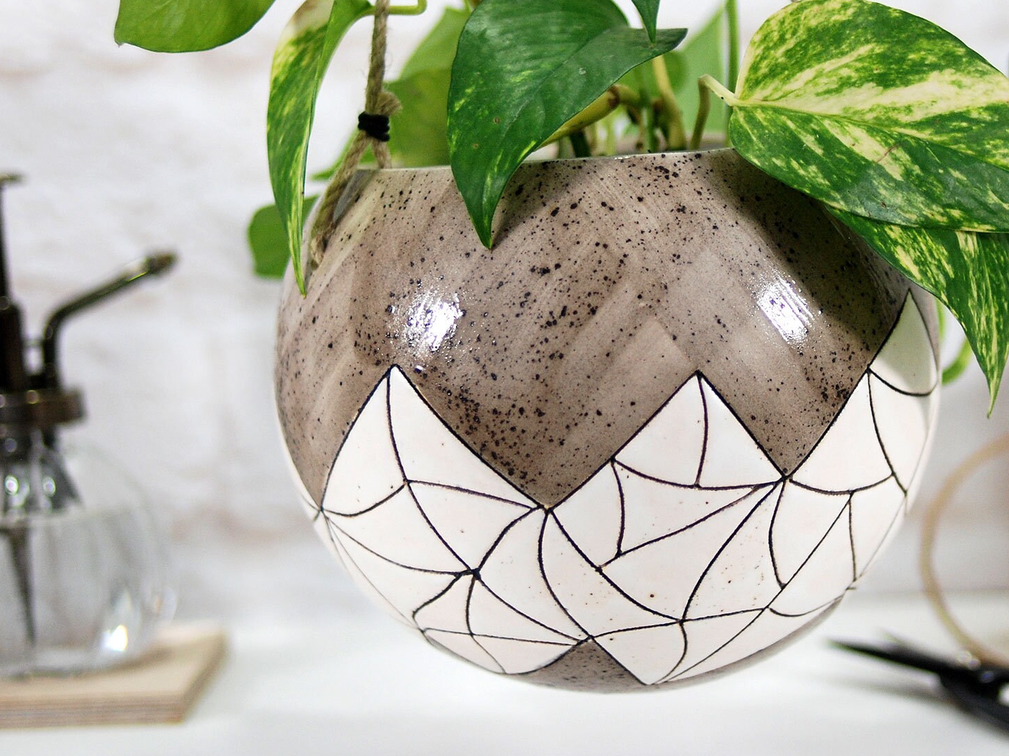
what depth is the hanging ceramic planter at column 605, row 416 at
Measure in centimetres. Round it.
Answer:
38 centimeters
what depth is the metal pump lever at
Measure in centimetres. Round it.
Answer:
57 centimeters
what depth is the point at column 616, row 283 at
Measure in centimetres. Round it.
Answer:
39 centimeters
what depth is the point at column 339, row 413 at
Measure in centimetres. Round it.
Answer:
40 centimeters
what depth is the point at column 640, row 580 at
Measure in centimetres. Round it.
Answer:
39 centimeters
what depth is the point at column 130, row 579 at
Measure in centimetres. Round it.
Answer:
58 centimeters
